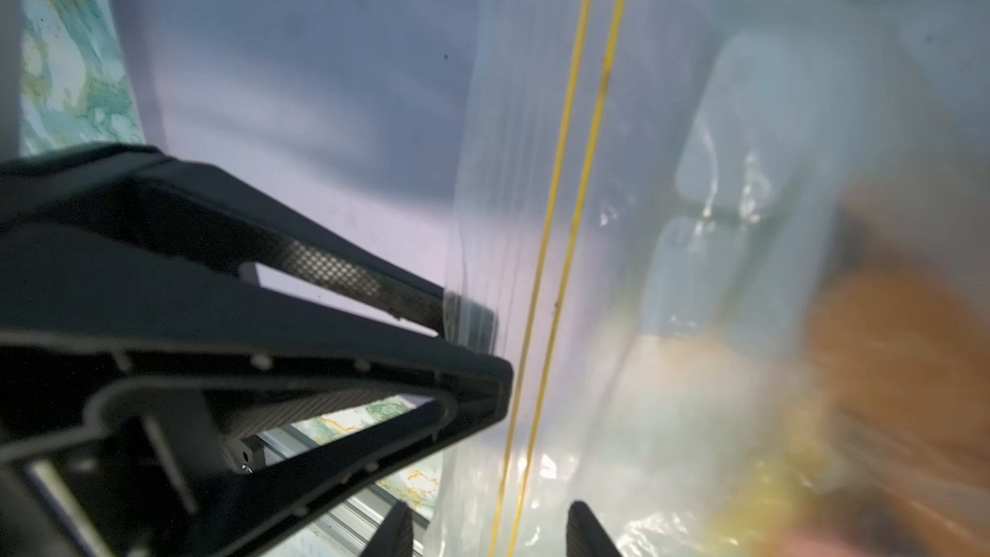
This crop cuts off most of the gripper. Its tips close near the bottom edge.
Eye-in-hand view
1. What's the remaining forward stroke to the ziploc bag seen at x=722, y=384? (in cm)
The approach depth from the fingertips to the ziploc bag is about 4cm.
2. If I wanted my jaws lined up with the ziploc bag, how far would I slide sideways? (in cm)
The lateral shift required before the jaws line up with the ziploc bag is 8cm right.
